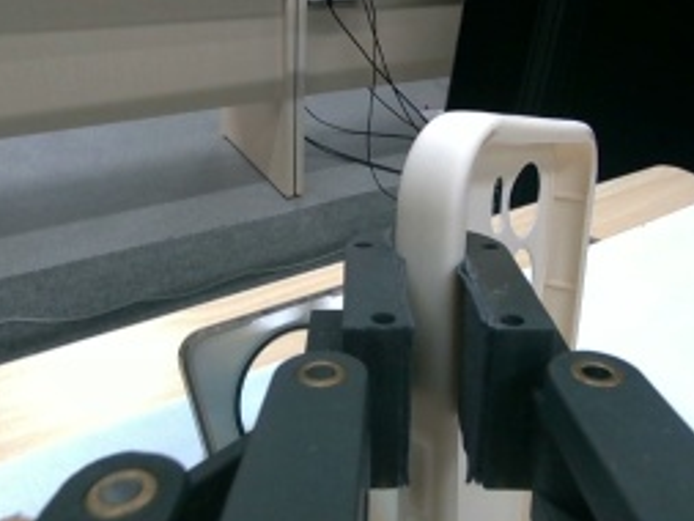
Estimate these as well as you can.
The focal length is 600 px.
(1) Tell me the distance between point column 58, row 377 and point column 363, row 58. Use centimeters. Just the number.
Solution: 151
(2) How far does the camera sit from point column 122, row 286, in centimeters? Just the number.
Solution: 150
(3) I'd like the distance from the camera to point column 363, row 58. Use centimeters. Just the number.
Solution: 171
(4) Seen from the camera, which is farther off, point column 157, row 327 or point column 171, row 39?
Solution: point column 171, row 39
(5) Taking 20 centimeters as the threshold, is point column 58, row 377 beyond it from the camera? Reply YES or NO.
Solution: YES
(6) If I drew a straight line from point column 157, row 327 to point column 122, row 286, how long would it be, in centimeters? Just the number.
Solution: 116
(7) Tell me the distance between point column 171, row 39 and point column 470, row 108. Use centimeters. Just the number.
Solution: 78
